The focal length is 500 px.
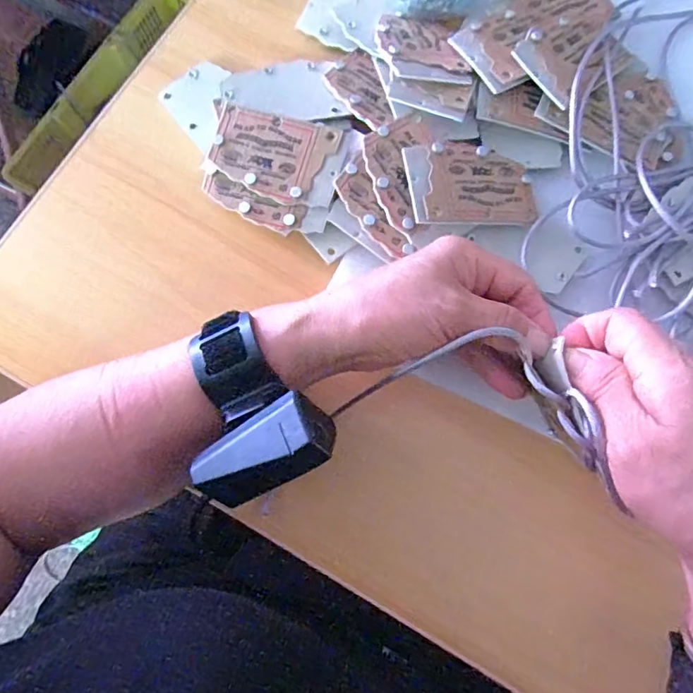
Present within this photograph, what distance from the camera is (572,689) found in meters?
0.284

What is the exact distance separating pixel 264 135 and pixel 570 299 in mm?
219

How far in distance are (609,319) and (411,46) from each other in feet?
0.712

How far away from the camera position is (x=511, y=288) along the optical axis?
26.5 centimetres

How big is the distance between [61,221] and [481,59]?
11.53 inches

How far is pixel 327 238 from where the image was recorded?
1.053 feet

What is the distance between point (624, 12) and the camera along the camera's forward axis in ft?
1.184

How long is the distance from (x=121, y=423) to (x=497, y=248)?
0.238 meters

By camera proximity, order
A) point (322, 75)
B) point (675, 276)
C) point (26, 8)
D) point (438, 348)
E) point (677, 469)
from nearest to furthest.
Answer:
1. point (677, 469)
2. point (438, 348)
3. point (675, 276)
4. point (322, 75)
5. point (26, 8)

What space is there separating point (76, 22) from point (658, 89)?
1.254m

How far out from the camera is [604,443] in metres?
0.228

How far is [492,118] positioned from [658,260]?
136 millimetres

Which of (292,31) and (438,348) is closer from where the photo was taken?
(438,348)

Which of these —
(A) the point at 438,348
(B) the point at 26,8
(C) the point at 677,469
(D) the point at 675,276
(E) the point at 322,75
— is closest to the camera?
(C) the point at 677,469

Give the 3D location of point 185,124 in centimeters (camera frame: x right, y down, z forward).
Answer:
(-11.1, -15.3, 34.8)

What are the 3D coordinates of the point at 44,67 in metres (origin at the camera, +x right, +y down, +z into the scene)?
(-0.676, -0.626, 1.130)

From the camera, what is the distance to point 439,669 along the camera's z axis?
0.309 metres

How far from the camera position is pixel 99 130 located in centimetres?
34.9

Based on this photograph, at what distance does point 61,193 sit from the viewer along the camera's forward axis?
338 millimetres

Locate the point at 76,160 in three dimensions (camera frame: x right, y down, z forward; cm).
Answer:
(-18.3, -12.6, 34.3)

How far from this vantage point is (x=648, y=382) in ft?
0.716

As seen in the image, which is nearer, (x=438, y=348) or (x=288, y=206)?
(x=438, y=348)

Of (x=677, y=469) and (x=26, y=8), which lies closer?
(x=677, y=469)
